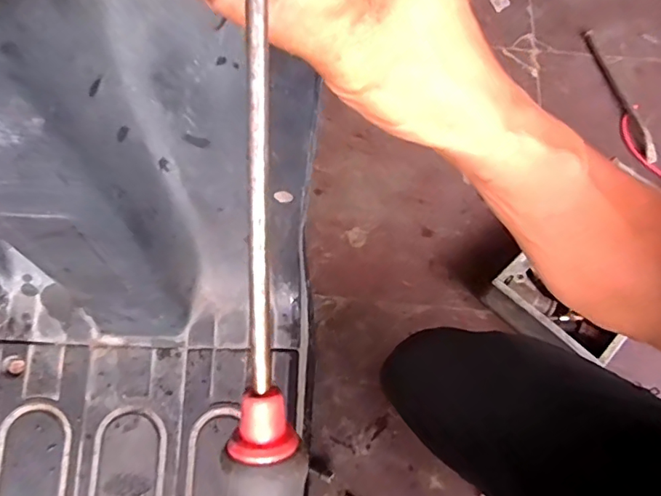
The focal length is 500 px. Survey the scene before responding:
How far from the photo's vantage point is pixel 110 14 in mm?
201

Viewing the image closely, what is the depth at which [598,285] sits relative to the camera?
27.2cm

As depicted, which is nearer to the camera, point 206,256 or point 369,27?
point 369,27

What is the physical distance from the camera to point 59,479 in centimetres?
33.5

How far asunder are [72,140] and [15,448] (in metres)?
0.258

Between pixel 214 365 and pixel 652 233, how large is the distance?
0.289 meters

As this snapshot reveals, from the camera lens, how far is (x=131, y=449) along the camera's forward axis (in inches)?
13.47

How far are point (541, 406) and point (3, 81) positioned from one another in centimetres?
49.5

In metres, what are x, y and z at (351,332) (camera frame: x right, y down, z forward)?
(0.035, 0.140, 0.801)

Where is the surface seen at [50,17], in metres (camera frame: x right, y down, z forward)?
(-0.091, -0.075, 0.172)

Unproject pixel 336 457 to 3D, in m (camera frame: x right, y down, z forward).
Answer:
(0.009, 0.310, 0.712)

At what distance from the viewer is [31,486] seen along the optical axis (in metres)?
0.332

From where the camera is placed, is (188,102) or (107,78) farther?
(188,102)

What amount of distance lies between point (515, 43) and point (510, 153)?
1091 mm

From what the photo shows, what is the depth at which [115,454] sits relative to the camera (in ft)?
1.122

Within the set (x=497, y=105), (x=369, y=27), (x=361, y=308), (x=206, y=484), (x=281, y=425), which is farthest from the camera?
(x=361, y=308)

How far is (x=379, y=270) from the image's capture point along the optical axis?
0.868 metres

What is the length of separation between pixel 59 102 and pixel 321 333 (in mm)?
649

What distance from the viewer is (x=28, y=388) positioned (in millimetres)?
352

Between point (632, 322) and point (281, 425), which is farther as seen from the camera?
point (632, 322)

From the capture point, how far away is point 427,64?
182 millimetres

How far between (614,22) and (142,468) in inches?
49.94

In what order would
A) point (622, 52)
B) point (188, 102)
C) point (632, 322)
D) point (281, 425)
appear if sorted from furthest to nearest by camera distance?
1. point (622, 52)
2. point (632, 322)
3. point (188, 102)
4. point (281, 425)
